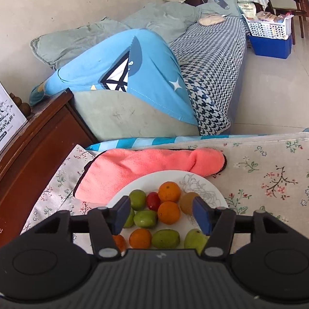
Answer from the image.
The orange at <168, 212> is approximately 3.1 cm in width.
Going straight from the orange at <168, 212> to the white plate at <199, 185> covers 6.1 cm.
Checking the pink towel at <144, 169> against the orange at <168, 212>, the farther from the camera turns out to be the pink towel.
